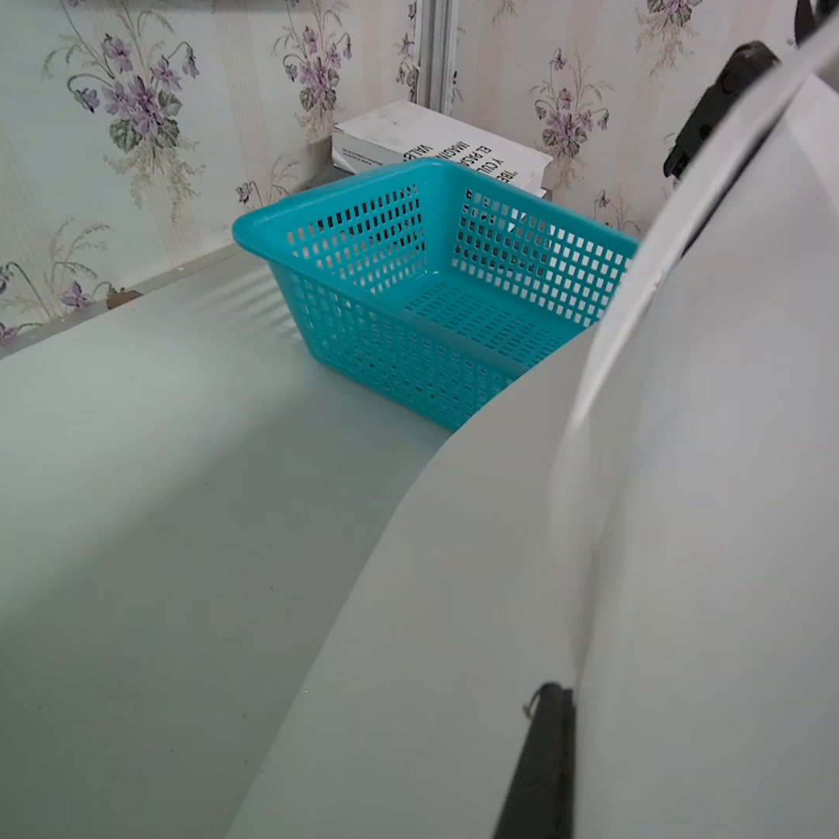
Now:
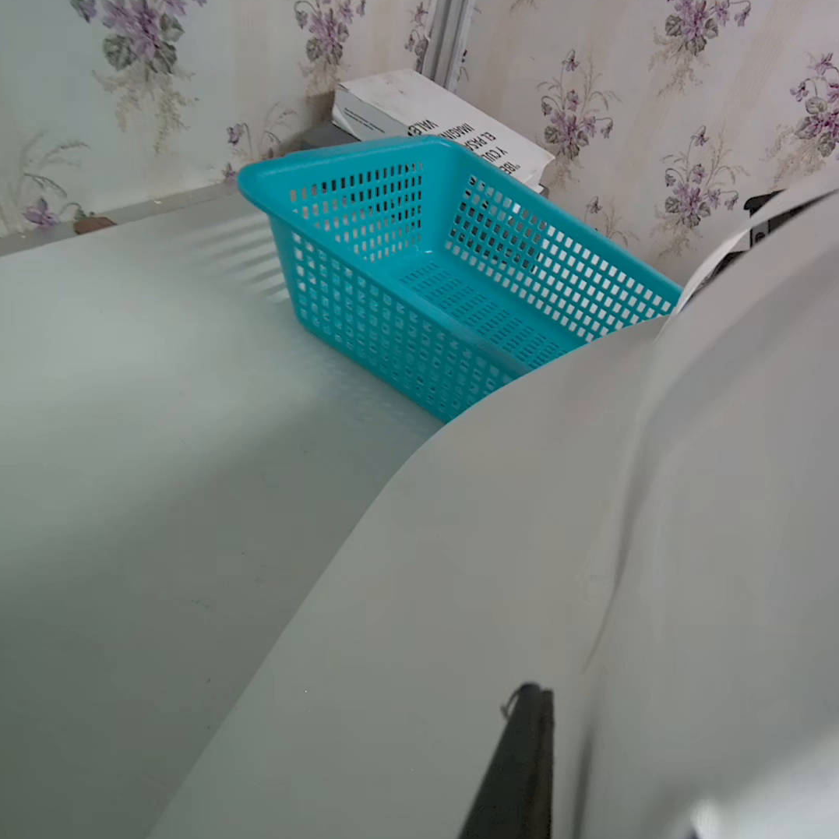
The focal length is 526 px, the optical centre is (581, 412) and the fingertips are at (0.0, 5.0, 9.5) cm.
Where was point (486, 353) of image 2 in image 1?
[490, 361]
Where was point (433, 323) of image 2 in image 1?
[436, 340]
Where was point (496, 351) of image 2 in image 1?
[502, 359]
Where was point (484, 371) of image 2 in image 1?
[492, 380]
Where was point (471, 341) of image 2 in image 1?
[476, 352]
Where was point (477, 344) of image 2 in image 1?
[482, 354]
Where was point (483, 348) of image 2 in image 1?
[488, 357]
